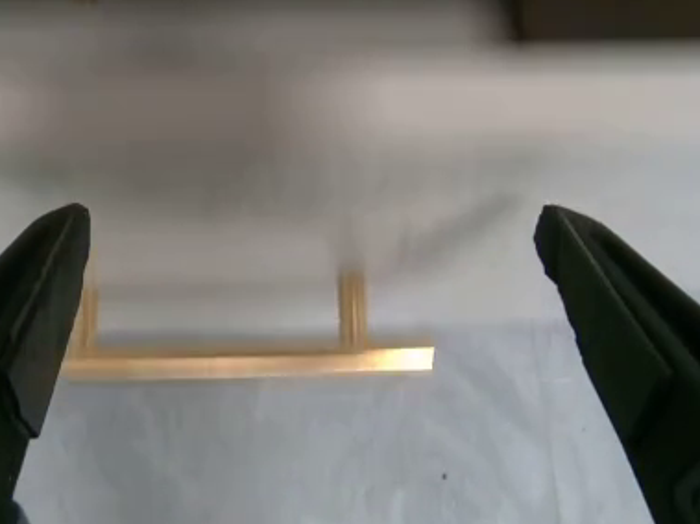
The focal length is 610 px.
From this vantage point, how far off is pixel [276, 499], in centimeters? 55.5 centimeters
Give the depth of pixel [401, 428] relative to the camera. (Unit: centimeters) 58.3 centimeters
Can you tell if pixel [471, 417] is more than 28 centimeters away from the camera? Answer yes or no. Yes
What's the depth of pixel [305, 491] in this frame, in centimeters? 56.0 centimeters
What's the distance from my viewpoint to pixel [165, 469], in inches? 21.7 inches
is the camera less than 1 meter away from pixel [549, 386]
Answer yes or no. Yes
